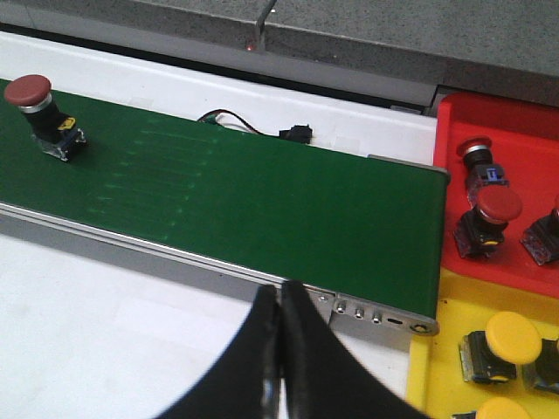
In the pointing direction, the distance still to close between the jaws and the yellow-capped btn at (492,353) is 17 cm.
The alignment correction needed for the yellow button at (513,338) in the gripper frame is 16 cm to the right and 13 cm down.
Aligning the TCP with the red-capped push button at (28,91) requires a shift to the left.
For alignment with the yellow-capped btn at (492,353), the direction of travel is right.
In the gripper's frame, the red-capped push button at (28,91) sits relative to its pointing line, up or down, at 3 cm up.
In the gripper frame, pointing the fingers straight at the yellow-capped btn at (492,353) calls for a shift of 16 cm to the right and 16 cm down.
